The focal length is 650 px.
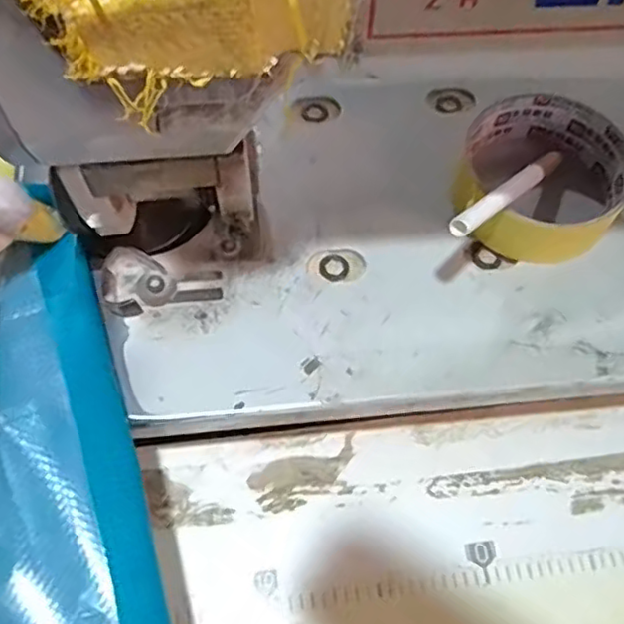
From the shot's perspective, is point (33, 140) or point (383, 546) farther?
point (383, 546)

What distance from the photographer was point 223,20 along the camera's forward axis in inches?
6.36

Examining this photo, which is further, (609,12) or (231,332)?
(231,332)

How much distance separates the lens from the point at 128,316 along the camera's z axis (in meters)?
0.30

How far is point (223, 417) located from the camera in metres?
0.28

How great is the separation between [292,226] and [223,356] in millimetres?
76

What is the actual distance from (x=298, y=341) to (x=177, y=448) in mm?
86

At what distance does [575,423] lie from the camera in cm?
33.4

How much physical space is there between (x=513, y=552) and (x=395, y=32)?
0.24 m

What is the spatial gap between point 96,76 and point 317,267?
0.518 feet

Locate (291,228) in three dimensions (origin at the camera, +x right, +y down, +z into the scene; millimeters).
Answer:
(-10, -41, 320)

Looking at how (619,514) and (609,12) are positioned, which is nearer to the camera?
(609,12)

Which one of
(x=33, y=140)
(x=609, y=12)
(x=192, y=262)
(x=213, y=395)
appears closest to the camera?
(x=609, y=12)

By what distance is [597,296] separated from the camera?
0.31 meters

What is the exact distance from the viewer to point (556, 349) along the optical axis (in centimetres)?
29.3

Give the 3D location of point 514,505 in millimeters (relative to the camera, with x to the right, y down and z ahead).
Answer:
(98, 94, 315)

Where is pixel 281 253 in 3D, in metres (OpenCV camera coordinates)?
(-0.015, -0.028, 0.314)

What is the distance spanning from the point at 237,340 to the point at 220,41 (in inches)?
5.95

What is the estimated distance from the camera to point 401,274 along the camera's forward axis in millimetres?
310

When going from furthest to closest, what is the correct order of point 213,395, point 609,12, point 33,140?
1. point 213,395
2. point 33,140
3. point 609,12

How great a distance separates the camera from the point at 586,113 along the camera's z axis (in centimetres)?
32.3

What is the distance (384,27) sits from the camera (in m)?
0.18

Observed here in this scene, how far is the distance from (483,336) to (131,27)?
7.85 inches
